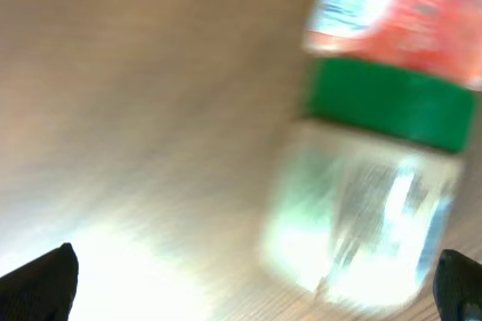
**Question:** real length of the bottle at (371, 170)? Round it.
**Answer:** Roughly 12 cm

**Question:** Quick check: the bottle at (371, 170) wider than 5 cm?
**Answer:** Yes

